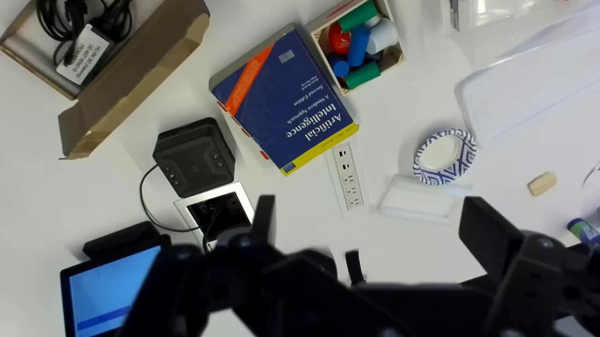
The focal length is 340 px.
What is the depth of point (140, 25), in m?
0.567
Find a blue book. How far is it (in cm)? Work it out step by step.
Position in the image: (290, 103)
Endpoints: (251, 49), (321, 153)
Apparent span = √((321 - 251)² + (153 - 49)²) = 125 px
Actual span ≈ 24.5 cm
Depth = focal length × actual span / apparent span = 340 × 24.5 / 125 = 66.6 cm
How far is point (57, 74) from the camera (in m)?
0.583
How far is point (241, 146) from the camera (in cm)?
73.1
